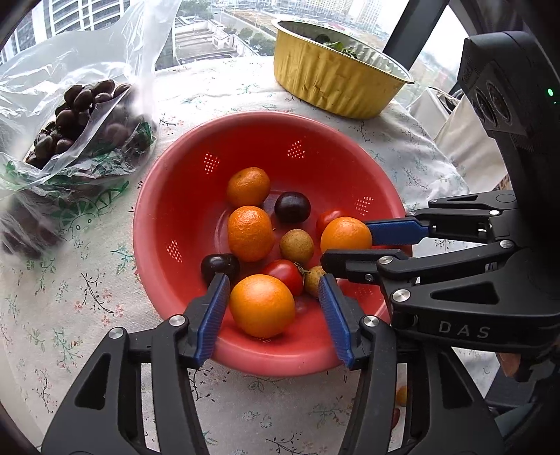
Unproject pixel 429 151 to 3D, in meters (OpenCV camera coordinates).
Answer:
(0.299, -0.140, 0.315)

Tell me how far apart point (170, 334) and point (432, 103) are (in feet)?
3.55

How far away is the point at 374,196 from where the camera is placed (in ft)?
0.56

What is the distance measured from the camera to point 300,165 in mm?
199

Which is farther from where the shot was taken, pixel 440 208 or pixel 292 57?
pixel 292 57

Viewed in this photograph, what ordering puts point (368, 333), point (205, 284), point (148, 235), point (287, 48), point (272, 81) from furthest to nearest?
point (272, 81) → point (287, 48) → point (205, 284) → point (148, 235) → point (368, 333)

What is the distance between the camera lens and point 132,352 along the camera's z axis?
0.06 meters

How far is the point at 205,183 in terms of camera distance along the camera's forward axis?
0.560 ft

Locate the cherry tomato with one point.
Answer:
(285, 277)

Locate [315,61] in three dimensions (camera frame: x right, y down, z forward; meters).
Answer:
(0.054, -0.206, 0.212)

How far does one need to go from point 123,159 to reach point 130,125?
0.121 feet

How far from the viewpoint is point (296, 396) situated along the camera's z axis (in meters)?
0.13

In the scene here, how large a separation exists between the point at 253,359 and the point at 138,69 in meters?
0.27

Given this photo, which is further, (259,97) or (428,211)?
(259,97)

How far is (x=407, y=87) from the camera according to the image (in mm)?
1179

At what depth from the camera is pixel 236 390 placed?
126 mm

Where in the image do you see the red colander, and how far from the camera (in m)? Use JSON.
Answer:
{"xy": [168, 217], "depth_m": 0.132}

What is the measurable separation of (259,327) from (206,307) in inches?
1.52

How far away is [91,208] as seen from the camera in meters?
0.15
